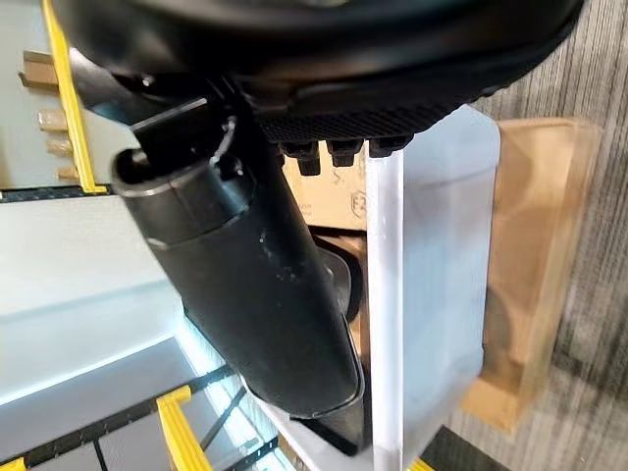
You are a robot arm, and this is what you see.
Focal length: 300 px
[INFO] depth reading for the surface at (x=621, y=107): 436 millimetres
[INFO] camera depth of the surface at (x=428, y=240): 351 millimetres
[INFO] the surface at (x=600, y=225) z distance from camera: 479 millimetres
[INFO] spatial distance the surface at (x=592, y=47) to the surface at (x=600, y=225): 279 millimetres
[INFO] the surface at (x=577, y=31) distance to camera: 459 millimetres
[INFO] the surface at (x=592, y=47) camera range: 449 millimetres
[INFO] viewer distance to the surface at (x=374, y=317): 311 millimetres
